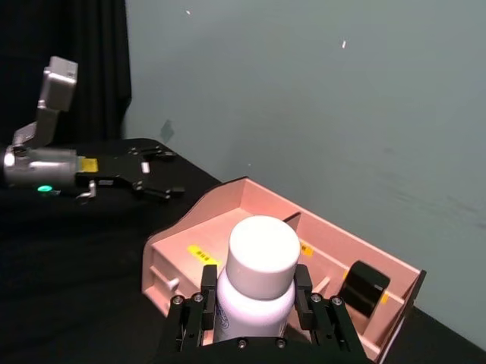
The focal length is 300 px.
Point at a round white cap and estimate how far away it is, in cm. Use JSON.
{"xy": [263, 252], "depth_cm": 13.3}
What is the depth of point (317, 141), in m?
0.567
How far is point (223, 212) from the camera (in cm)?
47.3
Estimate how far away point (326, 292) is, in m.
0.362
